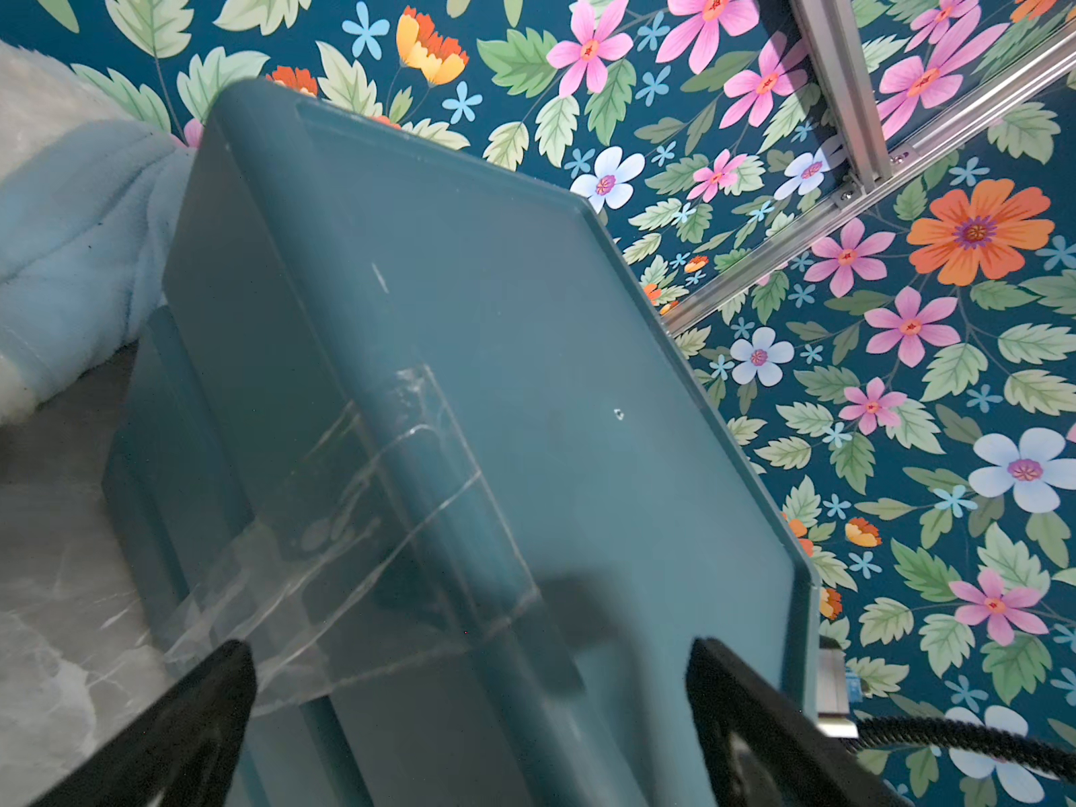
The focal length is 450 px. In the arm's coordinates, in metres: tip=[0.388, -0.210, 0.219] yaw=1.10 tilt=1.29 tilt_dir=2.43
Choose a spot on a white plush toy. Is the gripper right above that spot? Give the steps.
White plush toy: pixel (11, 172)
Where the gripper would land: (481, 661)
Offset right in the picture: about -0.177 m
Offset up in the picture: about 0.182 m
Picture right, in the arm's axes = (cos(yaw), sin(yaw)) = (cos(1.10), sin(1.10)) = (0.454, 0.891)
Picture up, in the arm's axes = (-sin(yaw), cos(yaw)) = (-0.891, 0.454)
Move = offset right * picture right + offset up * picture up = -0.177 * (0.454, 0.891) + 0.182 * (-0.891, 0.454) = (-0.243, -0.075) m
Target = tip + move = (0.388, -0.210) + (-0.243, -0.075) = (0.145, -0.285) m
Length of the move = sqrt((-0.243)^2 + (-0.075)^2) = 0.254 m
Lined up (within 0.02 m)? 0.254 >= 0.02, so no
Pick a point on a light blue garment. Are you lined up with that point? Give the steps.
Light blue garment: pixel (68, 233)
Where the gripper would land: (481, 661)
Offset right in the picture: about -0.150 m
Offset up in the picture: about 0.171 m
Picture right, in the arm's axes = (cos(yaw), sin(yaw)) = (cos(1.10), sin(1.10)) = (0.454, 0.891)
Picture up, in the arm's axes = (-sin(yaw), cos(yaw)) = (-0.891, 0.454)
Move = offset right * picture right + offset up * picture up = -0.150 * (0.454, 0.891) + 0.171 * (-0.891, 0.454) = (-0.220, -0.056) m
Target = tip + move = (0.388, -0.210) + (-0.220, -0.056) = (0.168, -0.266) m
Length of the move = sqrt((-0.220)^2 + (-0.056)^2) = 0.227 m
Lined up (within 0.02 m)? 0.227 >= 0.02, so no
